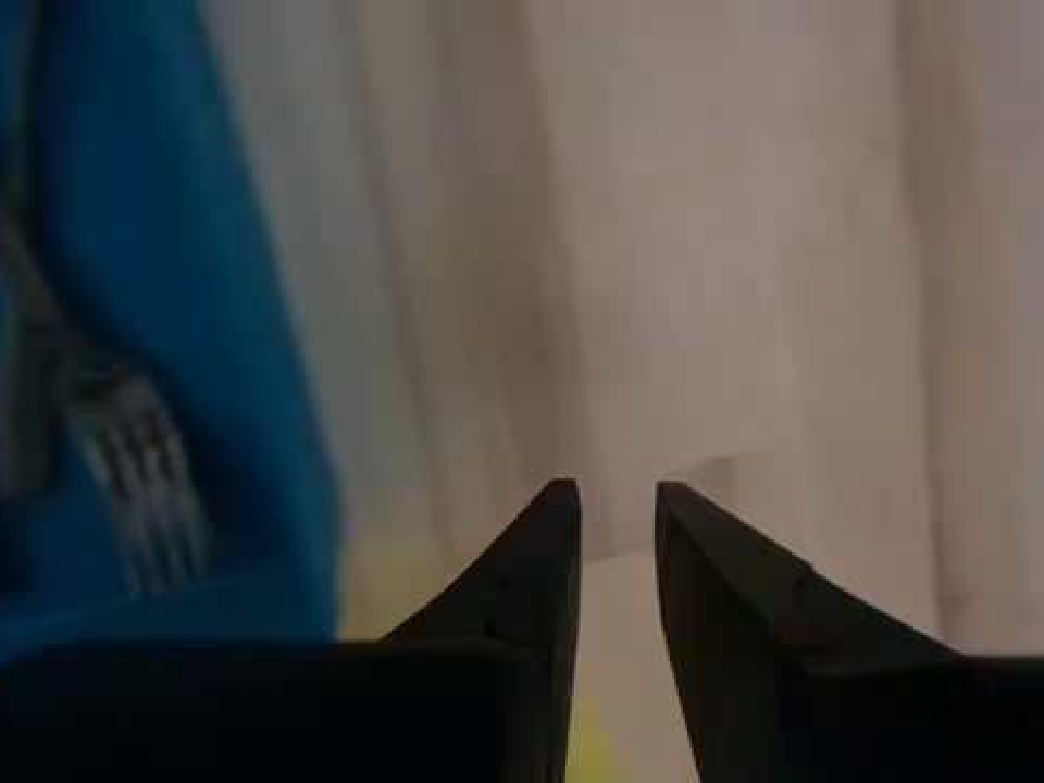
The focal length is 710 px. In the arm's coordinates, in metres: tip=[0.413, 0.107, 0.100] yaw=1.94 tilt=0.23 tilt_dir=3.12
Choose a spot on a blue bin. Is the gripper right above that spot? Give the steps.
Blue bin: pixel (157, 240)
Going straight down, the gripper lands at: (573, 410)
Gap right in the picture ≈ -0.115 m
Gap up in the picture ≈ 0.051 m
Picture right, in the arm's axes = (cos(yaw), sin(yaw)) = (cos(1.94), sin(1.94)) = (-0.361, 0.933)
Picture up, in the arm's axes = (-sin(yaw), cos(yaw)) = (-0.933, -0.361)
Move = gap right × picture right + gap up × picture up = -0.115 × (-0.361, 0.933) + 0.051 × (-0.933, -0.361) = (-0.006, -0.126) m
Goal = tip + move = (0.413, 0.107) + (-0.006, -0.126) = (0.407, -0.019) m
Length of the move = √((-0.006)² + (-0.126)²) = 0.126 m
Lined up (within 0.02 m)? 0.126 ≥ 0.02, so no
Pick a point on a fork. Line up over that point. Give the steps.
Fork: pixel (70, 377)
Going straight down, the gripper lands at: (573, 410)
Gap right in the picture ≈ -0.142 m
Gap up in the picture ≈ 0.013 m
Picture right, in the arm's axes = (cos(yaw), sin(yaw)) = (cos(1.94), sin(1.94)) = (-0.361, 0.933)
Picture up, in the arm's axes = (-sin(yaw), cos(yaw)) = (-0.933, -0.361)
Move = gap right × picture right + gap up × picture up = -0.142 × (-0.361, 0.933) + 0.013 × (-0.933, -0.361) = (0.039, -0.137) m
Goal = tip + move = (0.413, 0.107) + (0.039, -0.137) = (0.452, -0.030) m
Length of the move = √(0.039² + (-0.137)²) = 0.142 m
Lined up before the move (within 0.02 m)? 0.142 ≥ 0.02, so no
